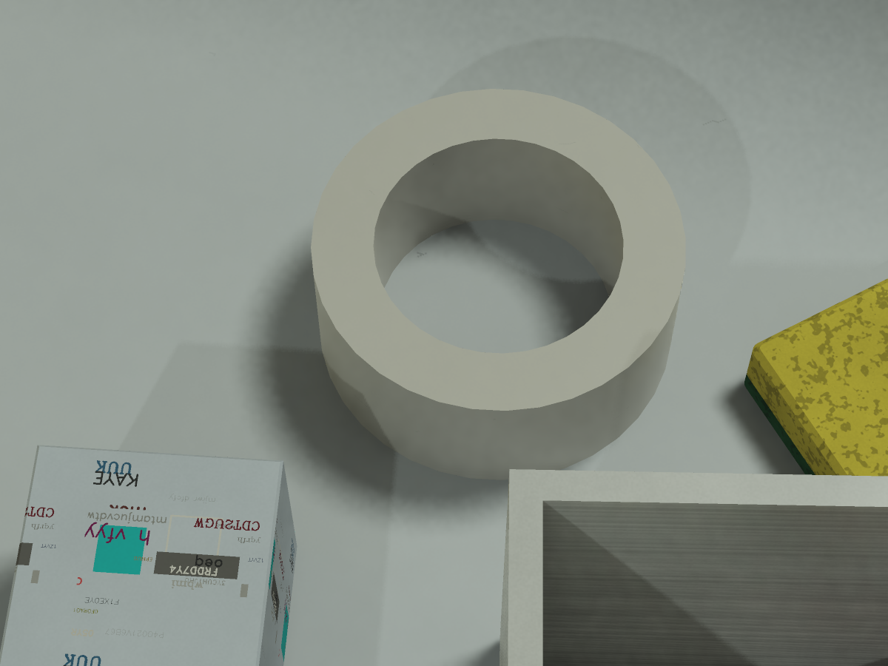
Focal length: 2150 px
What is the depth value of pixel (326,486)?
[1] 472 mm
[2] 667 mm
2
What is the depth value of pixel (610,367)?
[1] 1984 mm
[2] 1120 mm
[3] 632 mm
[4] 357 mm
3
What is the depth value of pixel (387,266)?
[1] 694 mm
[2] 347 mm
[3] 1388 mm
[4] 173 mm
1
What is the depth value of pixel (247,665)?
[1] 828 mm
[2] 573 mm
2
What is the depth value of pixel (689,465)?
[1] 670 mm
[2] 381 mm
[3] 217 mm
1
What is the depth value of pixel (550,189)?
[1] 689 mm
[2] 382 mm
[3] 1243 mm
1
Could you estimate how far pixel (176,445) is from the camera?
[1] 2493 mm
[2] 1296 mm
[3] 674 mm
[4] 4794 mm
3
